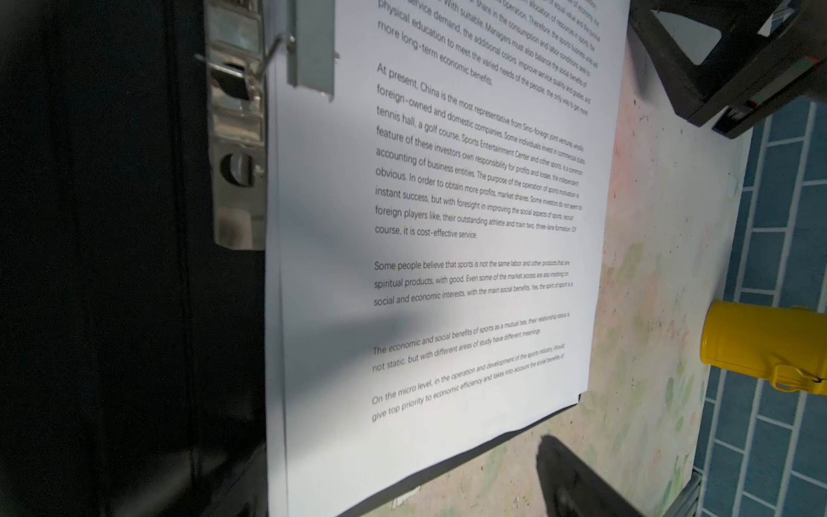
<question>On a slide of this picture viewed from its reverse side, which way from the files seen at (447, 224) is the metal spine clip seen at (237, 134), right or left?</question>
<answer>right</answer>
<question>Which way should a wrist camera swing, left or right, to re-center its view from the metal spine clip seen at (237, 134) to the files seen at (447, 224)?</question>
<answer>right</answer>
<question>Suppose the gripper picks items starting from the bottom of the frame and working up. Which of the files seen at (447, 224) or the metal spine clip seen at (237, 134) does it pick second?</question>
<answer>the metal spine clip</answer>
